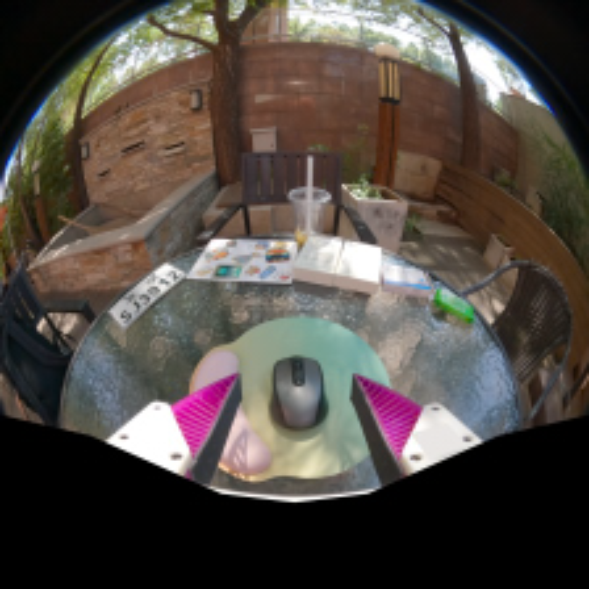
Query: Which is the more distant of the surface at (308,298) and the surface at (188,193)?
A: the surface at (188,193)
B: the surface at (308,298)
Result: A
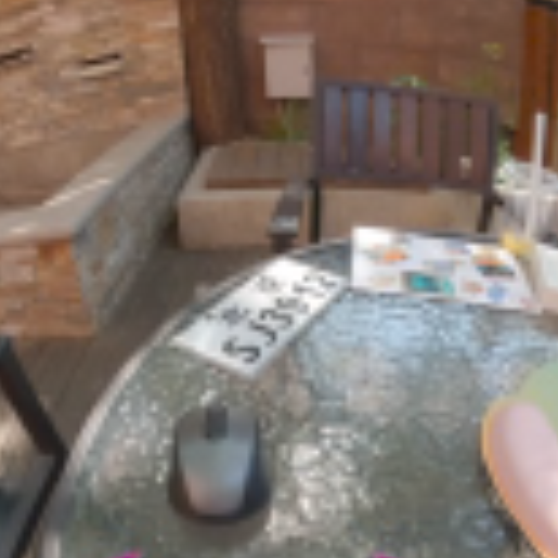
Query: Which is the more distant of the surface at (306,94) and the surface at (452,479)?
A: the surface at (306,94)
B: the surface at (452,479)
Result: A
